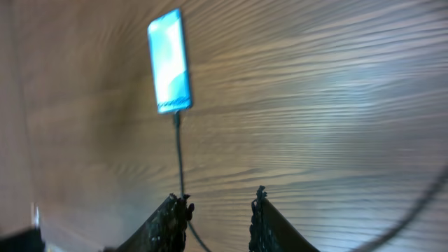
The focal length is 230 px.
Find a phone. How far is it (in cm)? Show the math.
Location: (165, 33)
Opposite edges: (163, 16), (175, 110)
Size in the image = sqrt((175 - 163)**2 + (110 - 16)**2) = 95 px
Real size ~ 15.7 cm
Depth = focal length * real size / size in the image = 230 * 15.7 / 95 = 38.0 cm
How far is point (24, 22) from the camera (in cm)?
70.7
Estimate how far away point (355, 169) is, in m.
0.25
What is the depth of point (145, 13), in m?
0.41
